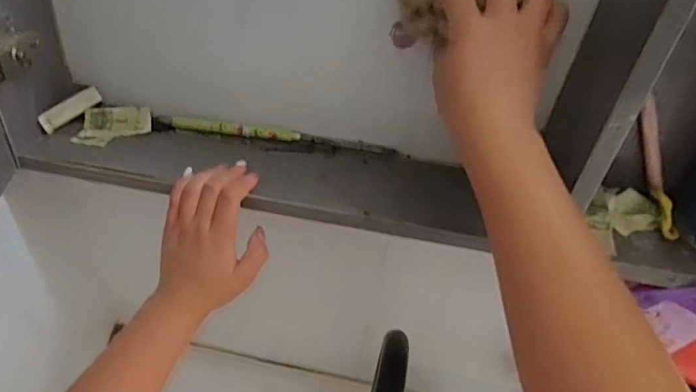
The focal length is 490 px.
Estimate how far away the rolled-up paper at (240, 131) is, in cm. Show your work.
Edge pixels: (163, 121), (301, 138)
Physical span ≈ 13.3 cm
Span in the image = √((301 − 163)² + (138 − 121)²) = 139 px
Depth = focal length × physical span / span in the image = 490 × 13.3 / 139 = 46.9 cm
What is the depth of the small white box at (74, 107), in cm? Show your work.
Edge pixels: (40, 128), (98, 91)
Physical span ≈ 6.6 cm
Span in the image = √((98 − 40)² + (128 − 91)²) = 69 px
Depth = focal length × physical span / span in the image = 490 × 6.6 / 69 = 46.9 cm
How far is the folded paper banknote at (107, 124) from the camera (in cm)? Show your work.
Edge pixels: (77, 131), (151, 131)
Physical span ≈ 7.1 cm
Span in the image = 151 − 77 = 74 px
Depth = focal length × physical span / span in the image = 490 × 7.1 / 74 = 47.0 cm
